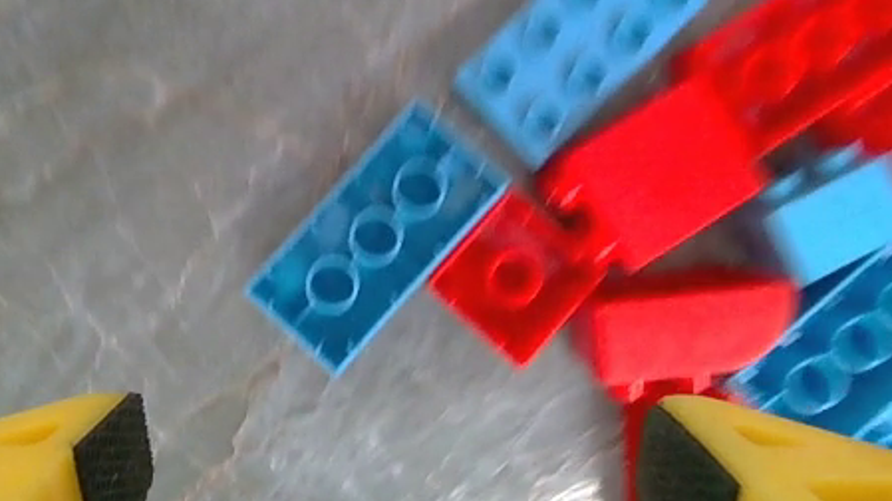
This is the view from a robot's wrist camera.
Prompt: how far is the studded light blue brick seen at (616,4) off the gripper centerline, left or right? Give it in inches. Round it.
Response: 2 inches to the right

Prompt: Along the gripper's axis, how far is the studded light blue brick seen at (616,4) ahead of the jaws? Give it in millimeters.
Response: 127 millimeters

